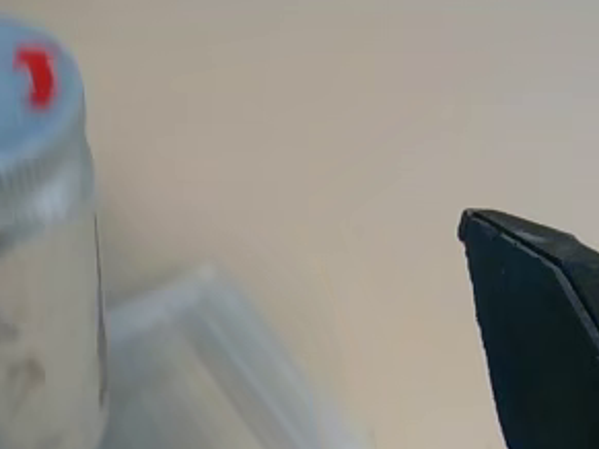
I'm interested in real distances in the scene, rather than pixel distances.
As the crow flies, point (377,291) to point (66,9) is 26.8 cm.
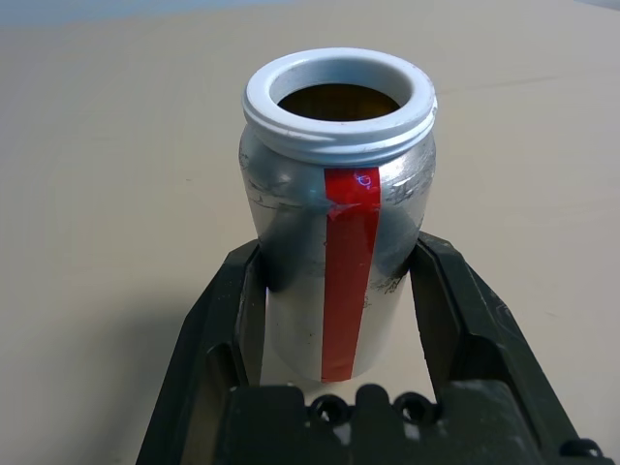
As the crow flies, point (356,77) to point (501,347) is 7.2 cm.
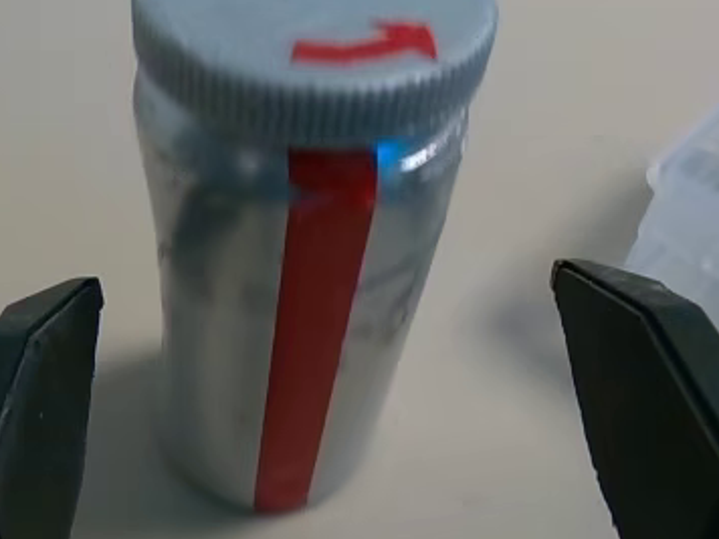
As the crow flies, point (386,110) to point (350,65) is 0.7 cm.
